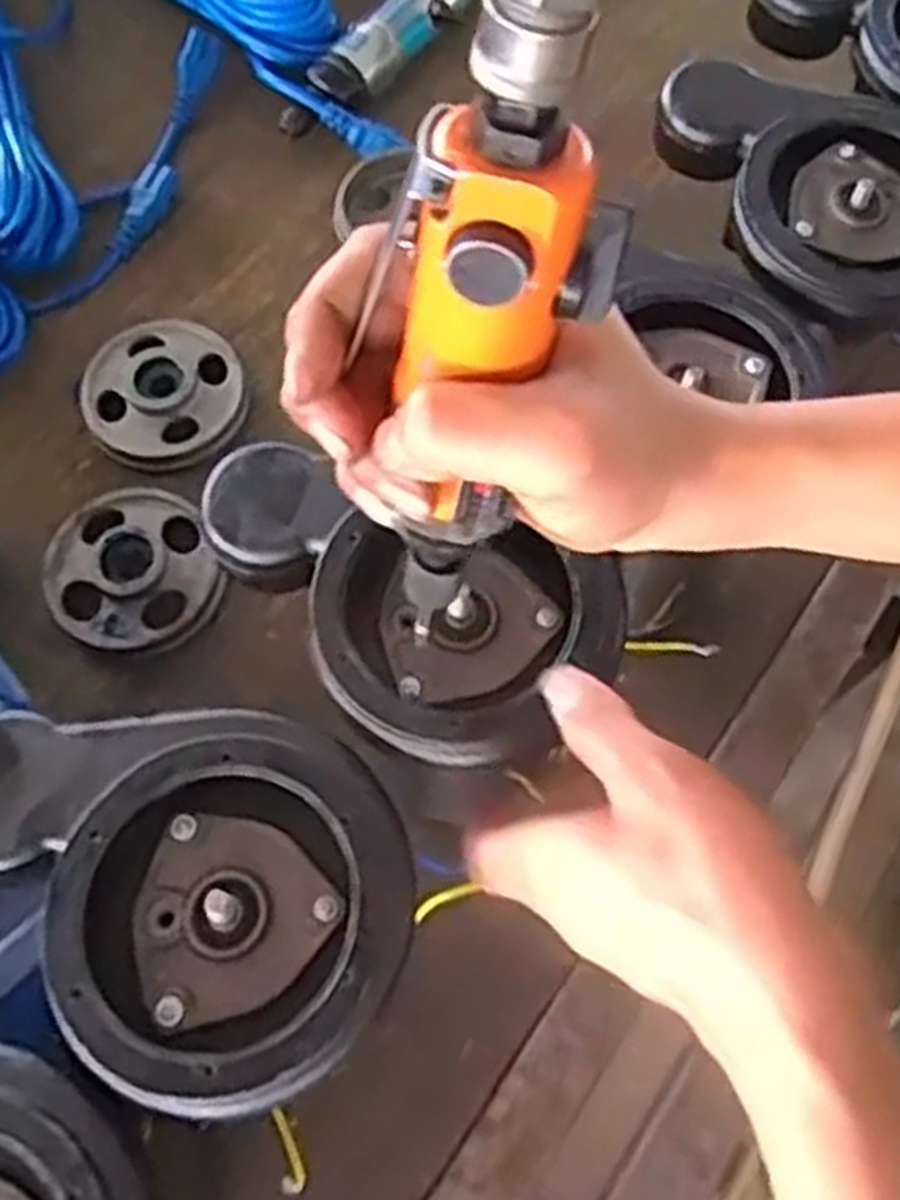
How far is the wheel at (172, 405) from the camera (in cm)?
64.7
